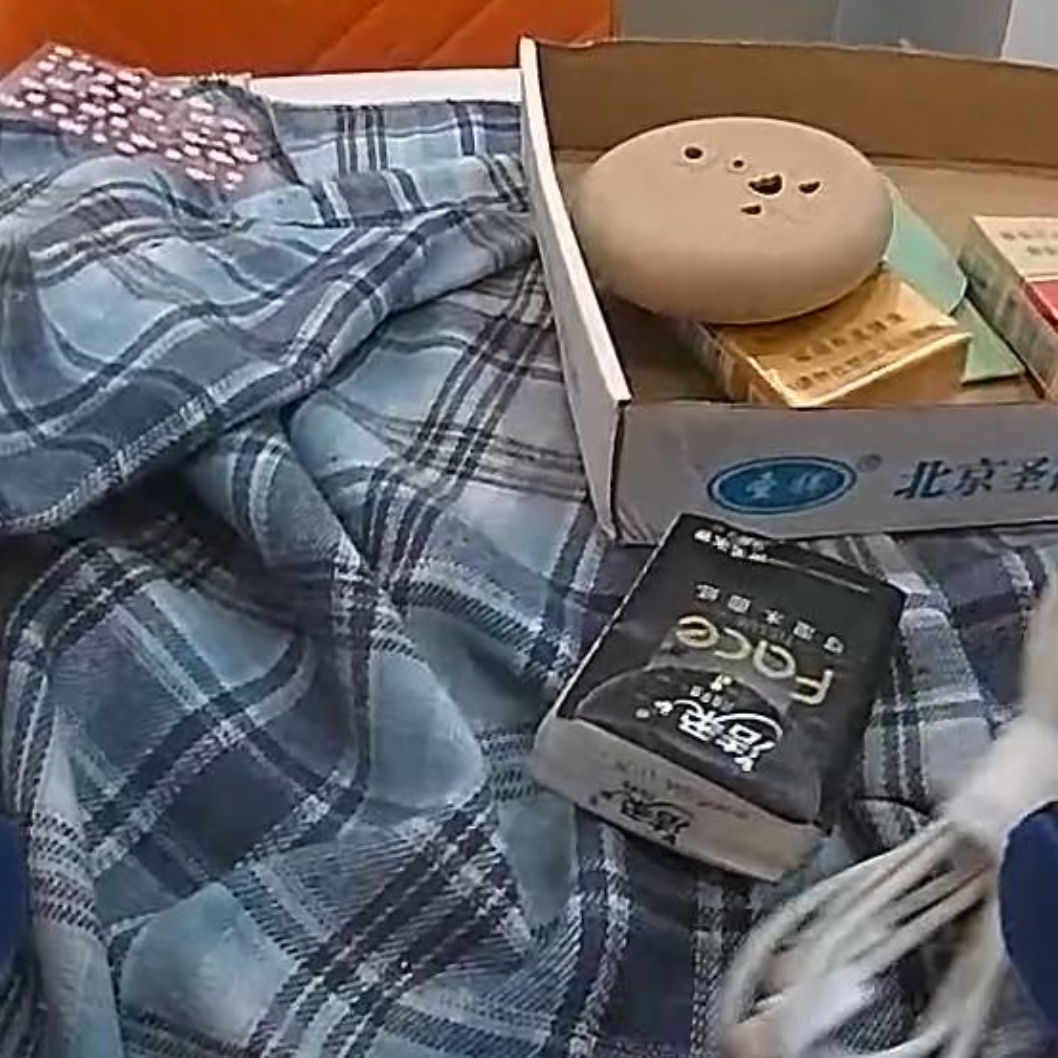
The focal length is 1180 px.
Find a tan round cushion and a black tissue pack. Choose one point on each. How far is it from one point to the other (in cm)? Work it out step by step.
Tan round cushion: at (735, 219), depth ≈ 27.7 cm
Black tissue pack: at (727, 699), depth ≈ 18.4 cm
Offset across the image ≈ 9.9 cm
Depth offset = 27.7 - 18.4 = 9.3 cm
Straight-line distance = sqrt(offset across the image^2 + depth offset^2) = sqrt(9.9^2 + 9.3^2) = 13.6 cm
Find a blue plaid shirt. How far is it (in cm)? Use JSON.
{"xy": [163, 410], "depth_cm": 22.1}
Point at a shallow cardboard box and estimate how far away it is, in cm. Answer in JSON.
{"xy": [1003, 471], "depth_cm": 24.0}
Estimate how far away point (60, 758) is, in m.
0.18
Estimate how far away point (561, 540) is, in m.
0.25
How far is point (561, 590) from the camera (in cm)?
23.8
